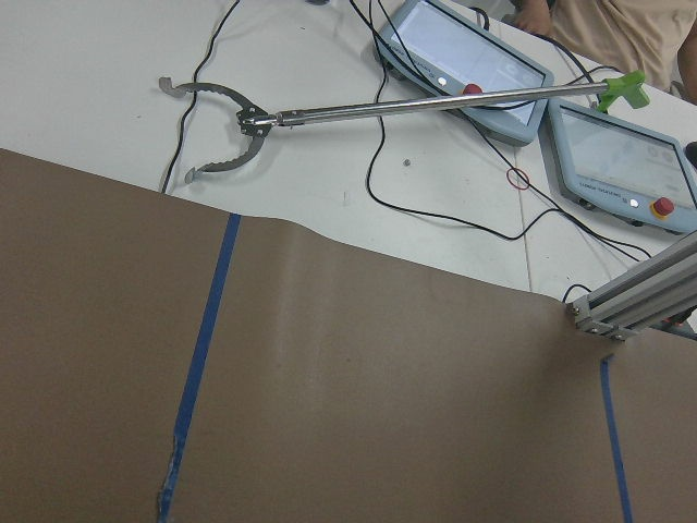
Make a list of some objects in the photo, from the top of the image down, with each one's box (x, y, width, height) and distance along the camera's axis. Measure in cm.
- metal reacher grabber tool: [159, 71, 490, 112]; 63.0 cm
- blue tape strip: [158, 215, 83, 308]; 36.2 cm
- blue tape strip: [600, 354, 33, 169]; 47.5 cm

